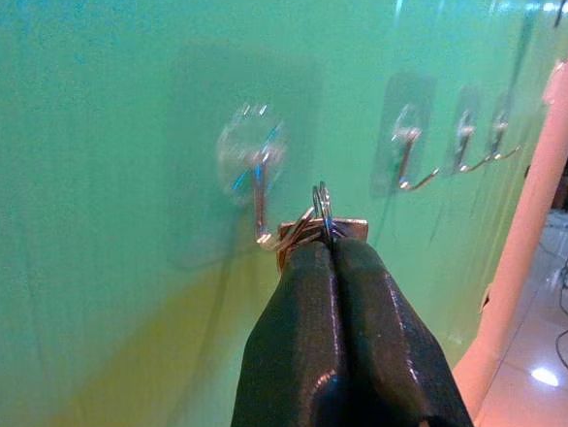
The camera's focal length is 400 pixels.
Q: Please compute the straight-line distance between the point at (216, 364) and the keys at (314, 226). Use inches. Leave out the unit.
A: 2.1
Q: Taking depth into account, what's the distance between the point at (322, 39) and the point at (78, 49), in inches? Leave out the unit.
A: 2.6
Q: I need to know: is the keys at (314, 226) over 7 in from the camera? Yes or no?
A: No.
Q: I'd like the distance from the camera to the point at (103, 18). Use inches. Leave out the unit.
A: 2.9
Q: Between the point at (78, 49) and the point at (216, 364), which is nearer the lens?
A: point at (78, 49)
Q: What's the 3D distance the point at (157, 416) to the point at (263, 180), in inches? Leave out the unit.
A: 2.9
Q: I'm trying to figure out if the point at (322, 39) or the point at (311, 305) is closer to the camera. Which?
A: point at (311, 305)
